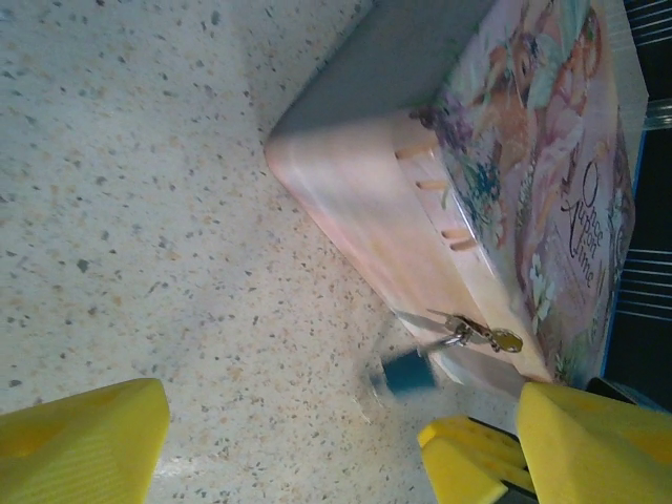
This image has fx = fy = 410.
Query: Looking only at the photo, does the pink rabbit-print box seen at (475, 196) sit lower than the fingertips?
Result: No
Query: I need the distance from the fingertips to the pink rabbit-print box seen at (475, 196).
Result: About 83 millimeters
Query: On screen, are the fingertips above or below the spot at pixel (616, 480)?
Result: Above
